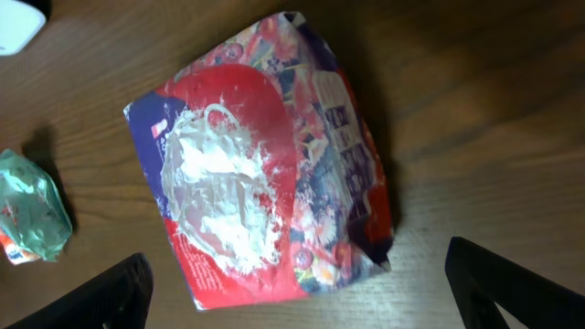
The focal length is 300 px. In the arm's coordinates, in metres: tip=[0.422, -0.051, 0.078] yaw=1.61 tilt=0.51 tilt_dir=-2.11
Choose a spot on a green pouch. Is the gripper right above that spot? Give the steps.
Green pouch: pixel (35, 224)
Going straight down, the gripper lands at: (325, 233)
Gap right in the picture ≈ -0.305 m
Gap up in the picture ≈ -0.057 m (measured parallel to the ground, though from here the point appears above the landing spot)
Picture right, in the arm's axes = (cos(yaw), sin(yaw)) = (cos(1.61), sin(1.61)) = (-0.039, 0.999)
Picture up, in the arm's axes = (-sin(yaw), cos(yaw)) = (-0.999, -0.039)
Move = gap right × picture right + gap up × picture up = -0.305 × (-0.039, 0.999) + (-0.057) × (-0.999, -0.039) = (0.069, -0.302) m
New position = tip + move = (0.422, -0.051) + (0.069, -0.302) = (0.491, -0.353) m
Length of the move = √(0.069² + (-0.302)²) = 0.310 m
Lined up (within 0.02 m)? 0.310 ≥ 0.02, so no
